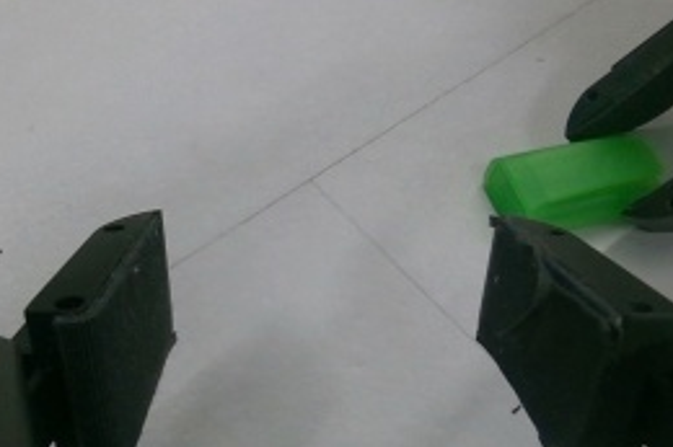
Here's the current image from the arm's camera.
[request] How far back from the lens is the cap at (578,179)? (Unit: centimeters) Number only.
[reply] 14.6
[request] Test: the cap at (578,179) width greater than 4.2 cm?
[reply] No
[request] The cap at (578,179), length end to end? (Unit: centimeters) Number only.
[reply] 4.4
